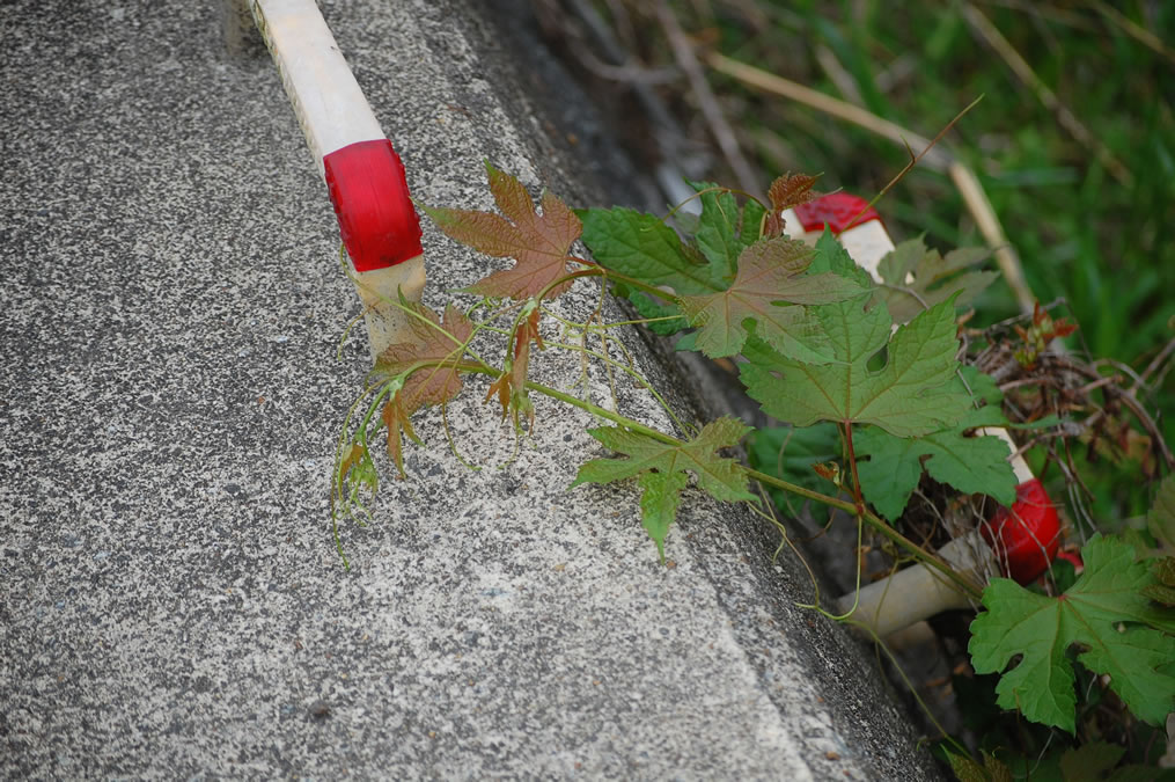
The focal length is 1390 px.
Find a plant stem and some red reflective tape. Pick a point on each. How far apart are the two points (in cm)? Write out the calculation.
Plant stem: pixel (748, 472), depth ≈ 76.2 cm
Red reflective tape: pixel (373, 205), depth ≈ 71.7 cm
Offset across the image ≈ 24.4 cm
Depth offset = 76.2 - 71.7 = 4.5 cm
Distance = √(offset across the image² + depth offset²) = √(24.4² + 4.5²) = 24.8 cm
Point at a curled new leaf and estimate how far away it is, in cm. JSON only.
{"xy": [769, 302], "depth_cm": 75.0}
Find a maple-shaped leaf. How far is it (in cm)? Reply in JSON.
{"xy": [866, 388], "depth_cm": 79.0}
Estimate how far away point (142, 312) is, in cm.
85.6
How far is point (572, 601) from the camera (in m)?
0.740
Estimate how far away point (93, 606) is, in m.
0.747
